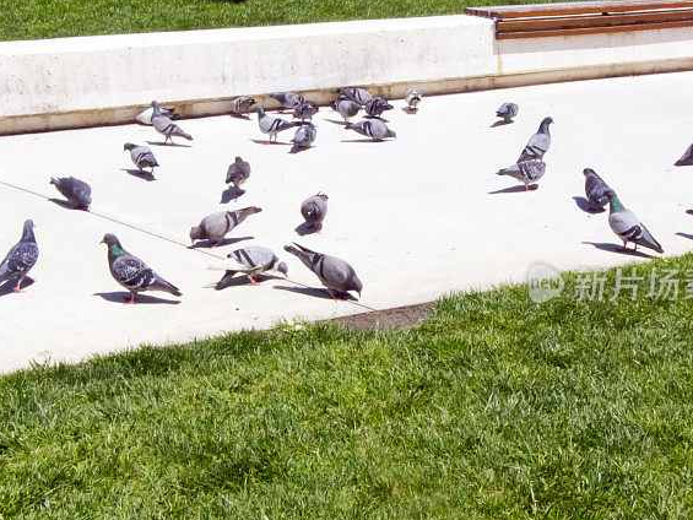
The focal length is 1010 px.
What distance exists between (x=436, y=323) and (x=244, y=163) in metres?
2.98

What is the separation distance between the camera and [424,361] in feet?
16.5

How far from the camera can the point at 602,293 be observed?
589cm

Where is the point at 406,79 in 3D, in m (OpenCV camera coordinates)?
(0.70, -2.11, 11.87)

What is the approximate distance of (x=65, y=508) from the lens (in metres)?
3.76

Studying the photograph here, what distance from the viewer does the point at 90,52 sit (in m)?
10.3

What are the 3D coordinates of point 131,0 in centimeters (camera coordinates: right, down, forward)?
(-313, -378, 1467)

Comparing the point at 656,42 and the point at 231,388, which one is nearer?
the point at 231,388

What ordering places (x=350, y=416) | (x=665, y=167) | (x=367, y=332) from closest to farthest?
(x=350, y=416) → (x=367, y=332) → (x=665, y=167)

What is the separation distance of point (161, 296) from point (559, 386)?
2595 mm

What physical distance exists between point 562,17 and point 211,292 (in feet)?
26.4

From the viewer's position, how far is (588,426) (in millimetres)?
4374

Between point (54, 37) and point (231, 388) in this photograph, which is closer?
point (231, 388)

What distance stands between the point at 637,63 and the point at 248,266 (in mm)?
8681

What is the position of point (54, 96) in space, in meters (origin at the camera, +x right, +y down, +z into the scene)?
(-2.98, -1.67, 10.23)

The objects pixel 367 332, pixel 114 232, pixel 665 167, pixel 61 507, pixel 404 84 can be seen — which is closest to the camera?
pixel 61 507

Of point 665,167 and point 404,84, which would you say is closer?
point 665,167

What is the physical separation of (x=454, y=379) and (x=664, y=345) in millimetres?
1165

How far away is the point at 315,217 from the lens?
7.03 meters

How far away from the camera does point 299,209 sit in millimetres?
7757

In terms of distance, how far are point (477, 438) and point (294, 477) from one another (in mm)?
817

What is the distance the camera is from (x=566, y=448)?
13.8 ft

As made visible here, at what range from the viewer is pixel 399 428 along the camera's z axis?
14.4ft
